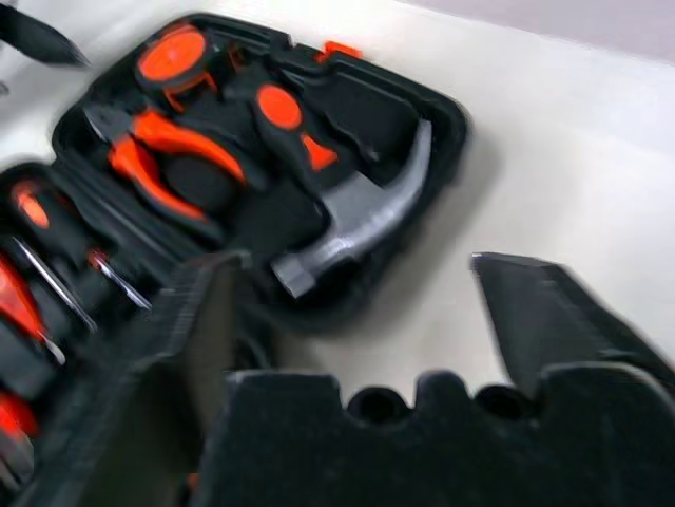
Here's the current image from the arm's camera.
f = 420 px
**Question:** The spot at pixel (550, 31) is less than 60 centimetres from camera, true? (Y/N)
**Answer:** Y

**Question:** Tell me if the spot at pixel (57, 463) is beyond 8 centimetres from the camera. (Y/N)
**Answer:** N

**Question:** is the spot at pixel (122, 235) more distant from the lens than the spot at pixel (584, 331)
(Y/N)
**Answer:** Y

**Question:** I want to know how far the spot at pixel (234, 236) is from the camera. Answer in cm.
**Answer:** 21.3

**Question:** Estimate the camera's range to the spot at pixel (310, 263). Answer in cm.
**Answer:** 19.3

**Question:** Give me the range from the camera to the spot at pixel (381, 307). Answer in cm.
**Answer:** 19.7

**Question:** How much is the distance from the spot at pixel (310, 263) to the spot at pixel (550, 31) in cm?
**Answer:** 20.1

